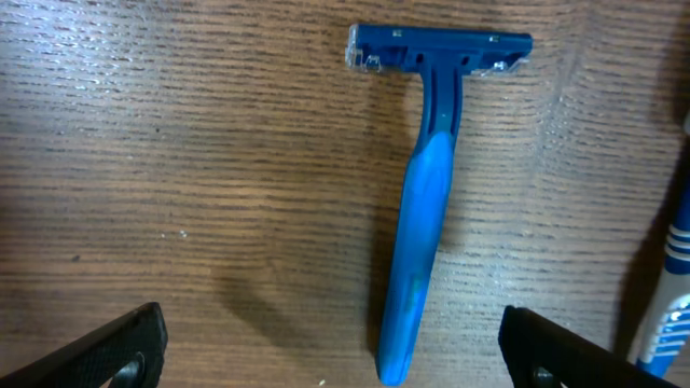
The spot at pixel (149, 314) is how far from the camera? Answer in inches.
I'd say 3.4 inches.
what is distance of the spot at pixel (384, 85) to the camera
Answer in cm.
9.2 centimeters.
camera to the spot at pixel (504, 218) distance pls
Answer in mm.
About 108 millimeters from the camera.
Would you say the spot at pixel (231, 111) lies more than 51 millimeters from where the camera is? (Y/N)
Y
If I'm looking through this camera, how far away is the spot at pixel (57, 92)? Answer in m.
It's about 0.089 meters away.
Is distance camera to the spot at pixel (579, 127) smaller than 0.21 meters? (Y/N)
Y
